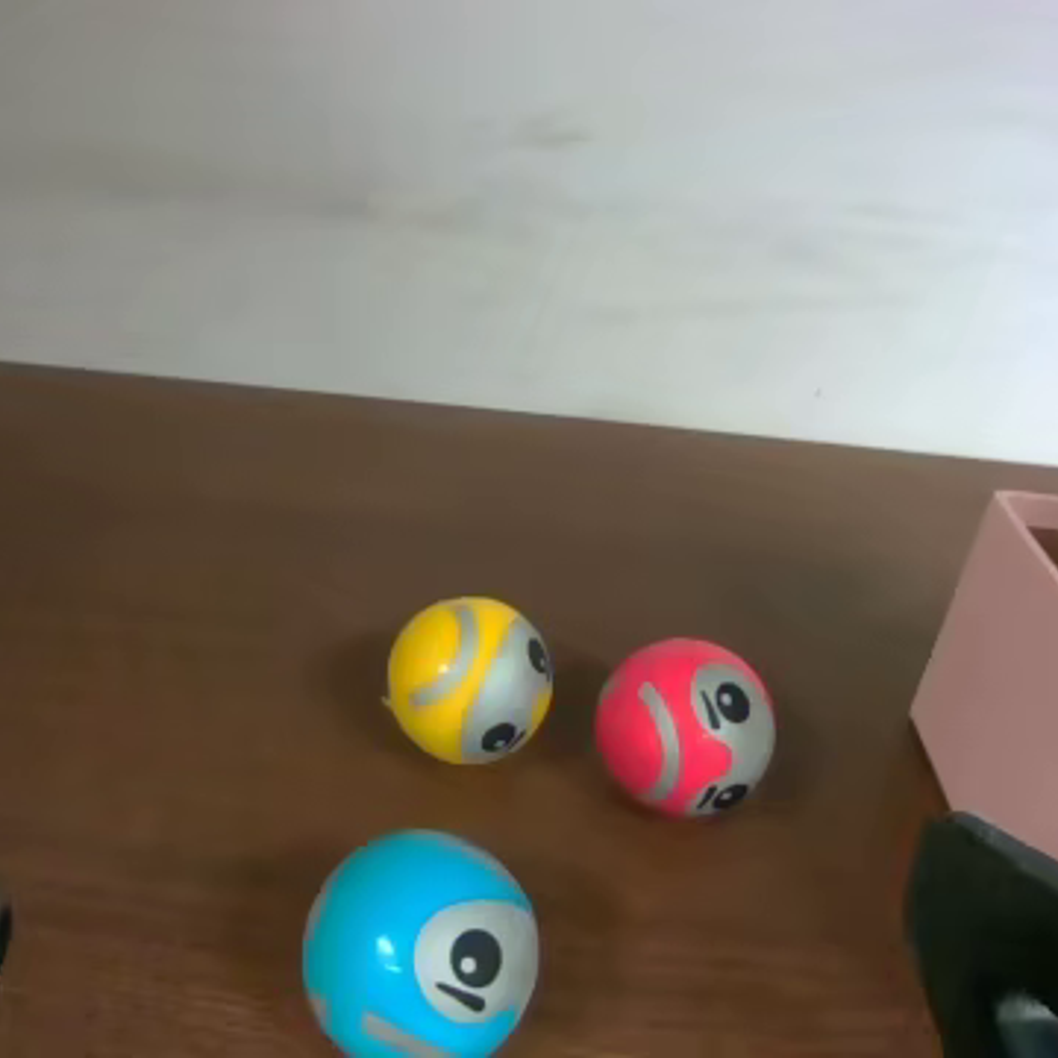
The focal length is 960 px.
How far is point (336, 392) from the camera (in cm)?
66.1
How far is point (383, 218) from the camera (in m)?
0.603
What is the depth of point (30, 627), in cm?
41.0
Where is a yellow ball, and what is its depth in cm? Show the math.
Pixel: (471, 662)
Endpoints: (470, 598), (470, 762)
Size in the image = 762 - 598 = 164 px
Actual size ≈ 5.7 cm
Distance = focal length * actual size / size in the image = 960 * 5.7 / 164 = 33.4 cm
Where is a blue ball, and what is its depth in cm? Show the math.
Pixel: (418, 927)
Endpoints: (304, 943), (536, 943)
Size in the image = 536 - 304 = 232 px
Actual size ≈ 5.6 cm
Distance = focal length * actual size / size in the image = 960 * 5.6 / 232 = 23.2 cm
